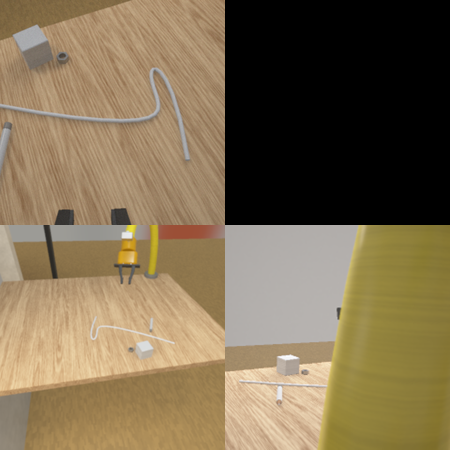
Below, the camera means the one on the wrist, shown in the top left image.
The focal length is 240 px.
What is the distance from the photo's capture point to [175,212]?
295 millimetres

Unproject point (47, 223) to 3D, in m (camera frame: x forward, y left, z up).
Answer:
(0.284, 0.080, -0.136)

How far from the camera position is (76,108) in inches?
14.42

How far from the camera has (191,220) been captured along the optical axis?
291 mm

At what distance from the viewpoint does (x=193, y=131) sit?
13.76 inches

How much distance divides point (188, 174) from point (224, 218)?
0.202 feet

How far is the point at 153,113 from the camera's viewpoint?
14.05 inches

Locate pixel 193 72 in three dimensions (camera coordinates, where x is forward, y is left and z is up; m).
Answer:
(0.403, -0.133, 0.066)

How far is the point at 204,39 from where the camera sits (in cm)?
44.0

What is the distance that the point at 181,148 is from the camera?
33.6 cm

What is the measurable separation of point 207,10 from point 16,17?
1586 mm

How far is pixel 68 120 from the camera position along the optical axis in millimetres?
356

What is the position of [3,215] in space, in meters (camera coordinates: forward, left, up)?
(0.287, 0.138, -0.130)

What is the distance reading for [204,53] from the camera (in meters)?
0.42
